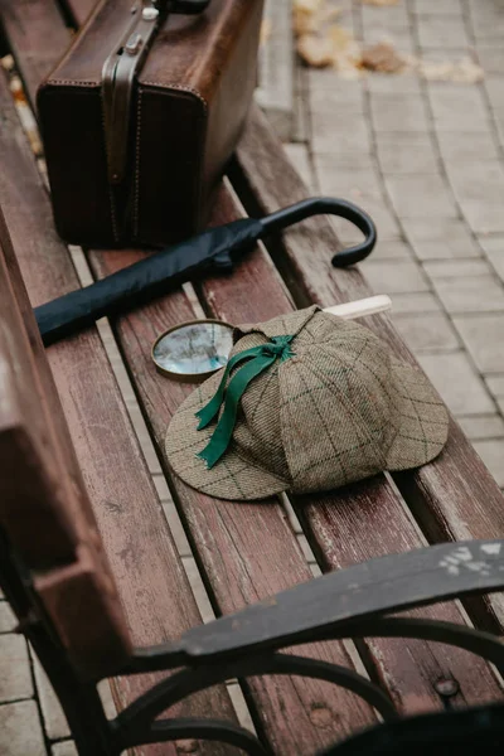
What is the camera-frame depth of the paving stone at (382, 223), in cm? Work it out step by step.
Opposite edges: (367, 205), (385, 241)
True size across the view ≈ 17.4 cm
Size in pixels = √((385 - 367)² + (241 - 205)²) = 40 px
Focal length ≈ 890 px
Depth = focal length × true size / size in pixels = 890 × 17.4 / 40 = 387.1 cm
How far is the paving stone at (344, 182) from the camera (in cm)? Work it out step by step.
Opposite edges: (318, 184), (379, 187)
True size across the view ≈ 27.8 cm
Size in pixels = √((379 - 318)² + (187 - 184)²) = 61 px
Depth = focal length × true size / size in pixels = 890 × 27.8 / 61 = 405.6 cm
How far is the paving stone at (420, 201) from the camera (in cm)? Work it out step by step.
Opposite edges: (390, 198), (452, 198)
True size across the view ≈ 27.6 cm
Size in pixels = 452 - 390 = 62 px
Depth = focal length × true size / size in pixels = 890 × 27.6 / 62 = 396.2 cm
